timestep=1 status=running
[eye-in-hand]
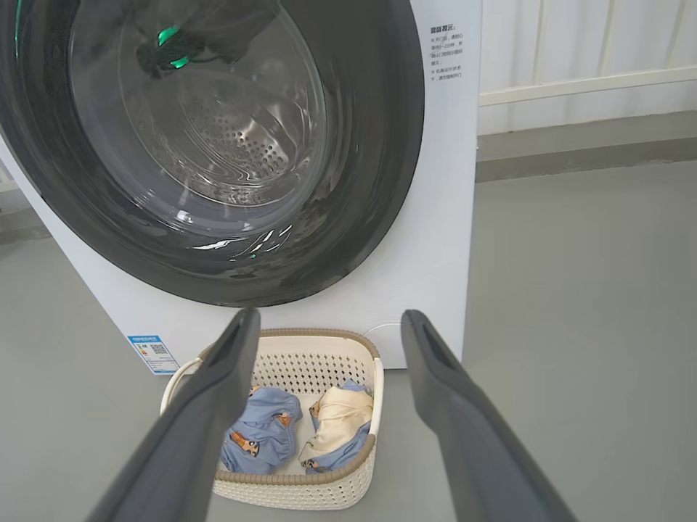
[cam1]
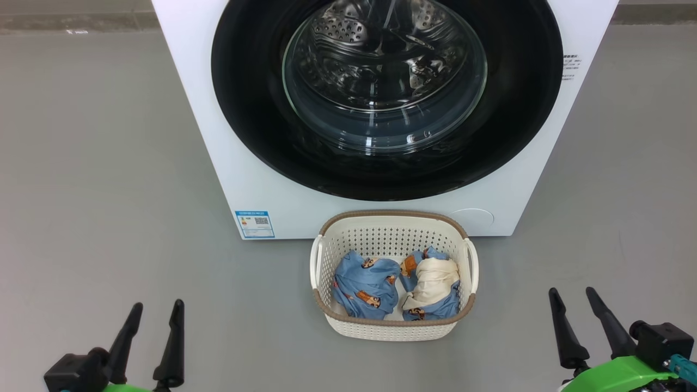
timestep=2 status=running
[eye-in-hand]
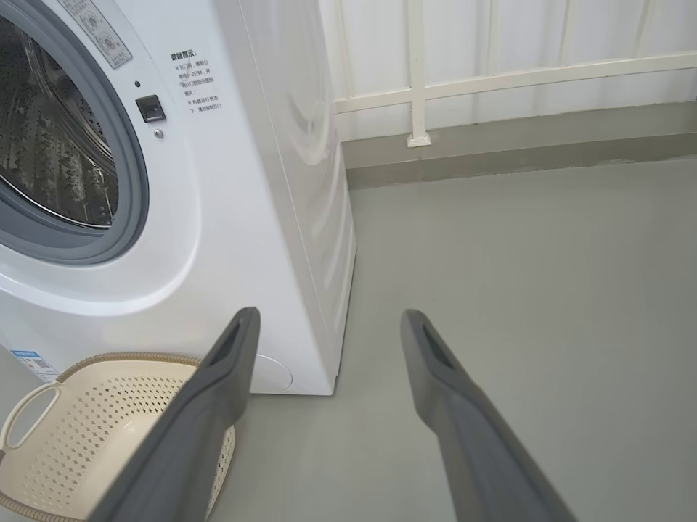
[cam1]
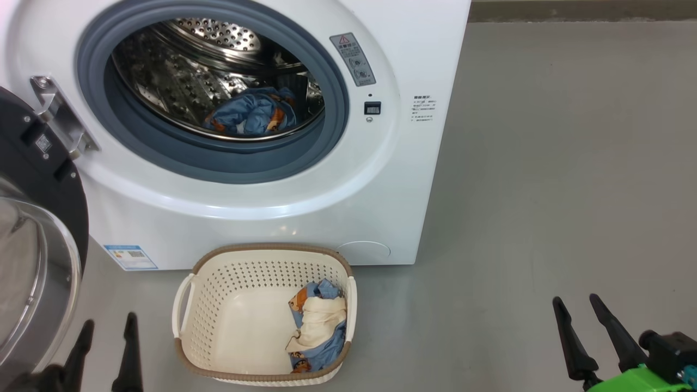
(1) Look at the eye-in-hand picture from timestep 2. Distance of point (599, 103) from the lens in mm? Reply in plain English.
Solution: In camera coordinates, point (599, 103) has a depth of 1125 millimetres.
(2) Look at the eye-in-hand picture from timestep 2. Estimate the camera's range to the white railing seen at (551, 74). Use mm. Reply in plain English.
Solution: The distance between the lens and the white railing seen at (551, 74) is 998 millimetres.
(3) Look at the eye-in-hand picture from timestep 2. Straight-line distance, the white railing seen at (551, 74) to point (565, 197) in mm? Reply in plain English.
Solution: The distance of the white railing seen at (551, 74) from point (565, 197) is about 364 millimetres.
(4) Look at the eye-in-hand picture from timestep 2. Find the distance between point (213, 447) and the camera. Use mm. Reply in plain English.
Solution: In camera coordinates, point (213, 447) has a depth of 70 millimetres.
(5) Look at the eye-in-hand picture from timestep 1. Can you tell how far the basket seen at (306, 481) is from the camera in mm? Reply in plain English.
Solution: Judging by eye, the basket seen at (306, 481) is 361 millimetres from the camera.
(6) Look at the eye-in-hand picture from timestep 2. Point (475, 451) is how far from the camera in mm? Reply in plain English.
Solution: The depth of point (475, 451) is 67 millimetres.
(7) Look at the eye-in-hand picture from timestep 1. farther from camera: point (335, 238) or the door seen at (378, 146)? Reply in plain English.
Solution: Of point (335, 238) and the door seen at (378, 146), the camera is farther from point (335, 238).
